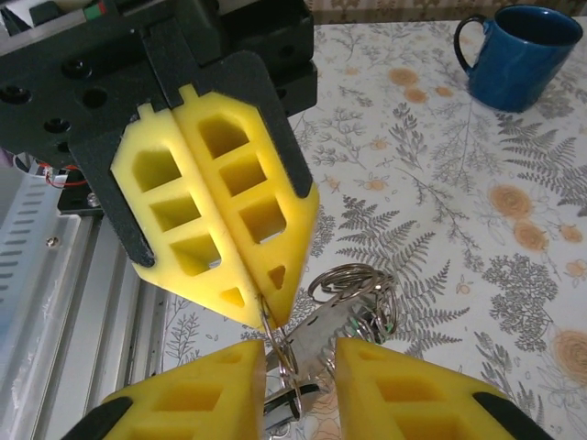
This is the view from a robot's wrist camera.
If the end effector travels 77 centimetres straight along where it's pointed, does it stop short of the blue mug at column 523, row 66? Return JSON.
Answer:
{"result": false}
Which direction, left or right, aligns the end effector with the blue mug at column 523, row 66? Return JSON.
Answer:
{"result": "right"}
